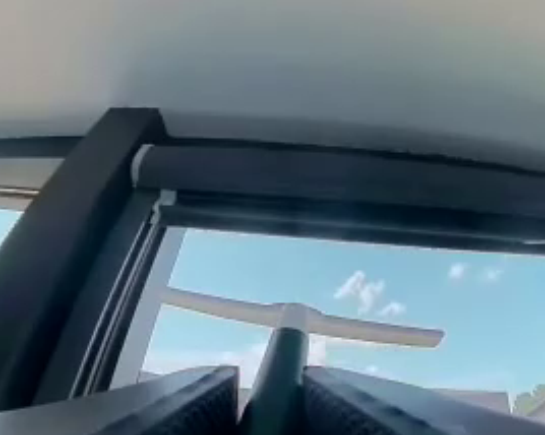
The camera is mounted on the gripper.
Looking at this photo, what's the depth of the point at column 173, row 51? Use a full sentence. In this image, the depth of the point at column 173, row 51 is roughly 31.2 centimetres.
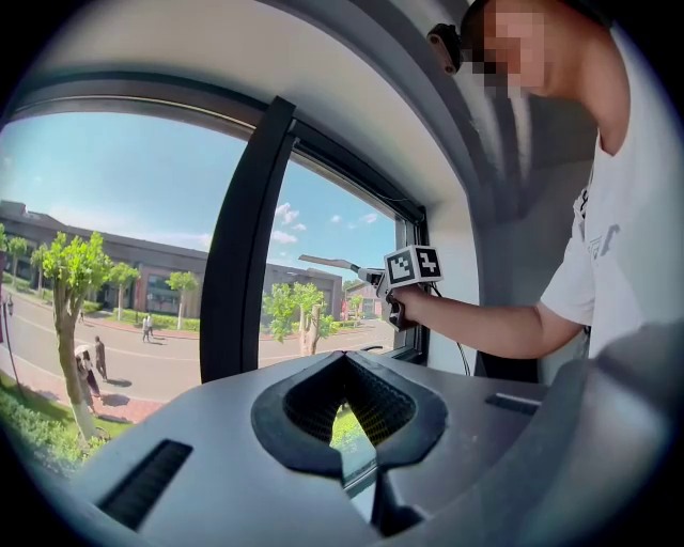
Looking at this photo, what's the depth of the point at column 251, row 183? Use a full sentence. In this image, the depth of the point at column 251, row 183 is roughly 31.4 centimetres.
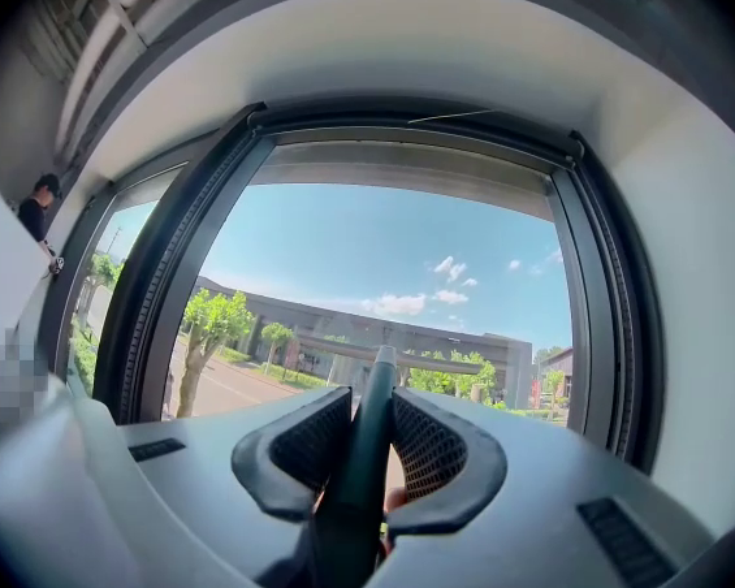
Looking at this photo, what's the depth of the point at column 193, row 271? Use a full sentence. In this image, the depth of the point at column 193, row 271 is roughly 33.0 centimetres.
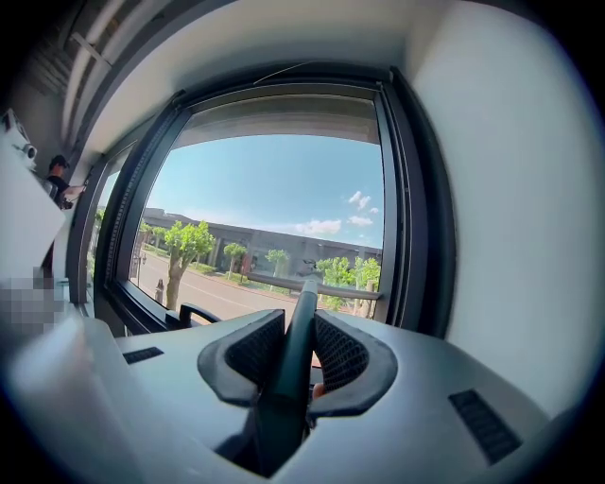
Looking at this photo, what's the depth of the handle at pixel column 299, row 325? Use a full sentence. In this image, the depth of the handle at pixel column 299, row 325 is roughly 9.9 centimetres.
